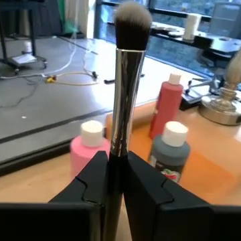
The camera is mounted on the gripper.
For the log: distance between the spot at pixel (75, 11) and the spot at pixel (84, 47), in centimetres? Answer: The segment joining the spot at pixel (75, 11) and the spot at pixel (84, 47) has a length of 100.4cm.
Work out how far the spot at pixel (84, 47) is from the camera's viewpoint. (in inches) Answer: The range from the camera to the spot at pixel (84, 47) is 174.7in.
